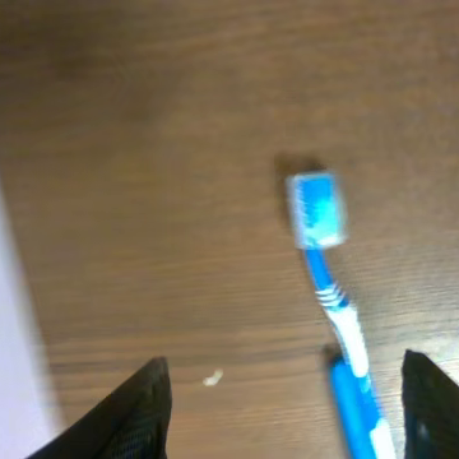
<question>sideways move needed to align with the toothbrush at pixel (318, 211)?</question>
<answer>For the toothbrush at pixel (318, 211): 23 mm right.</answer>
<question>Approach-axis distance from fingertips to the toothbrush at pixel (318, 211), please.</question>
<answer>Roughly 117 mm.</answer>
